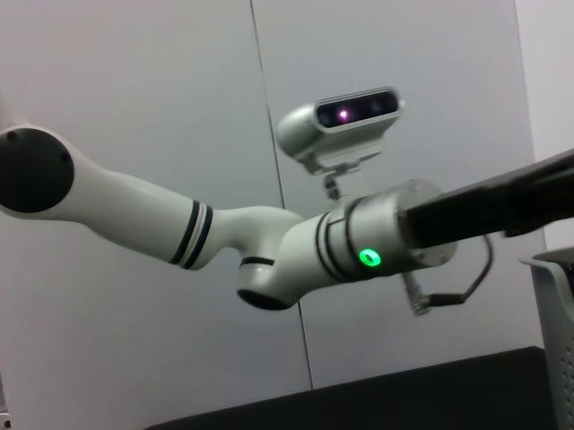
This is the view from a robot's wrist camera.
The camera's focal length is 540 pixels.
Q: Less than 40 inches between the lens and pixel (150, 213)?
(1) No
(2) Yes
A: (2)
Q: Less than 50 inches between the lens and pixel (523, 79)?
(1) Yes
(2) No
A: (1)
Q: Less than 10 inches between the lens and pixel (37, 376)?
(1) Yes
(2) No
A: (2)
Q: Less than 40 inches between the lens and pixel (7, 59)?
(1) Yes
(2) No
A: (1)
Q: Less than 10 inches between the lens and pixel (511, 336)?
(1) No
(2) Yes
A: (1)
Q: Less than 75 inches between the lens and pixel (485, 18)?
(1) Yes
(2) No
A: (1)
